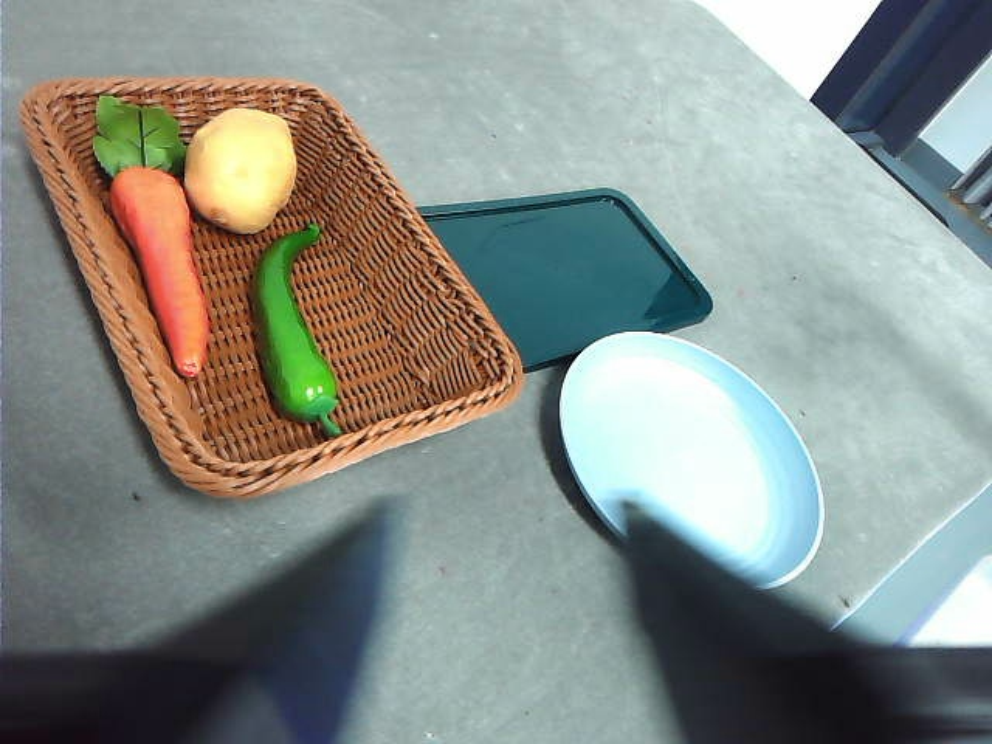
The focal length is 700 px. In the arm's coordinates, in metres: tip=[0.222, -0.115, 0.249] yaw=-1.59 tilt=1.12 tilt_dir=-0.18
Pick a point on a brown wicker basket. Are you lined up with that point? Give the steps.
Brown wicker basket: at (450, 303)
Where the gripper would land if lowered vertically: below the image
Gap right in the image ≈ 0.022 m
Gap up in the image ≈ 0.251 m
Image right, in the arm's axes = (cos(yaw), sin(yaw)) = (cos(-1.59), sin(-1.59)) = (-0.019, -1.000)
Image up, in the arm's axes = (-sin(yaw), cos(yaw)) = (1.000, -0.019)
Move = gap right * image right + gap up * image up = 0.022 * (-0.019, -1.000) + 0.251 * (1.000, -0.019) = (0.251, -0.027) m
Goal = tip + move = (0.222, -0.115) + (0.251, -0.027) = (0.473, -0.142) m
Distance to move = sqrt(0.251^2 + (-0.027)^2) = 0.252 m
Lined up (within 0.02 m)? 0.252 >= 0.02, so no
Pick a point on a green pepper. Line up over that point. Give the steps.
Green pepper: at (287, 332)
Where the gripper would land if lowered vertically: below the image
Gap right in the image ≈ -0.065 m
Gap up in the image ≈ 0.209 m
Image right, in the arm's axes = (cos(yaw), sin(yaw)) = (cos(-1.59), sin(-1.59)) = (-0.019, -1.000)
Image up, in the arm's axes = (-sin(yaw), cos(yaw)) = (1.000, -0.019)
Move = gap right * image right + gap up * image up = -0.065 * (-0.019, -1.000) + 0.209 * (1.000, -0.019) = (0.210, 0.061) m
Goal = tip + move = (0.222, -0.115) + (0.210, 0.061) = (0.432, -0.054) m
Distance to move = sqrt(0.210^2 + 0.061^2) = 0.219 m
Lined up already (within 0.02 m)? 0.219 >= 0.02, so no
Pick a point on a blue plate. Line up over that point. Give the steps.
Blue plate: at (688, 450)
Where the gripper would land if lowered vertically: below the image
Gap right in the image ≈ 0.216 m
Gap up in the image ≈ 0.227 m
Image right, in the arm's axes = (cos(yaw), sin(yaw)) = (cos(-1.59), sin(-1.59)) = (-0.019, -1.000)
Image up, in the arm's axes = (-sin(yaw), cos(yaw)) = (1.000, -0.019)
Move = gap right * image right + gap up * image up = 0.216 * (-0.019, -1.000) + 0.227 * (1.000, -0.019) = (0.223, -0.220) m
Goal = tip + move = (0.222, -0.115) + (0.223, -0.220) = (0.445, -0.335) m
Distance to move = sqrt(0.223^2 + (-0.220)^2) = 0.313 m
Lined up already (within 0.02 m)? 0.313 >= 0.02, so no
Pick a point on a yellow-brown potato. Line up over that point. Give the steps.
Yellow-brown potato: at (241, 169)
Where the gripper would land if lowered vertically: below the image
Gap right in the image ≈ -0.115 m
Gap up in the image ≈ 0.307 m
Image right, in the arm's axes = (cos(yaw), sin(yaw)) = (cos(-1.59), sin(-1.59)) = (-0.019, -1.000)
Image up, in the arm's axes = (-sin(yaw), cos(yaw)) = (1.000, -0.019)
Move = gap right * image right + gap up * image up = -0.115 * (-0.019, -1.000) + 0.307 * (1.000, -0.019) = (0.309, 0.109) m
Goal = tip + move = (0.222, -0.115) + (0.309, 0.109) = (0.531, -0.006) m
Distance to move = sqrt(0.309^2 + 0.109^2) = 0.328 m
Lined up already (within 0.02 m)? 0.328 >= 0.02, so no
